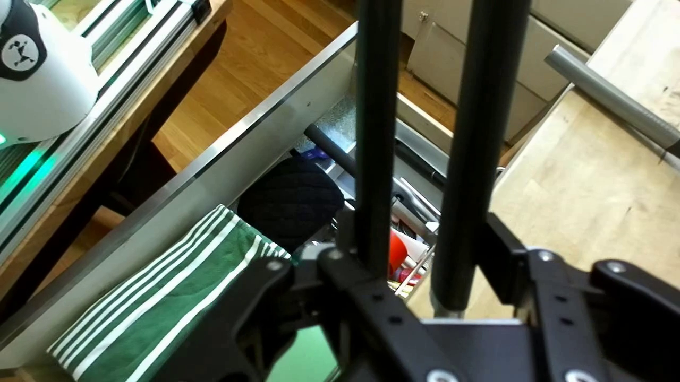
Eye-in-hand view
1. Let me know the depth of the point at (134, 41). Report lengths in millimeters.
555
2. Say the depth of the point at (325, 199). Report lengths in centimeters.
74.0
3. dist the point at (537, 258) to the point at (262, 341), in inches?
3.4
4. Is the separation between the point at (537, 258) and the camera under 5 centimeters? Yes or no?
no
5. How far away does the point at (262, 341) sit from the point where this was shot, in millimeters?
101
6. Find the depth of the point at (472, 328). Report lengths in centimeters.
9.4
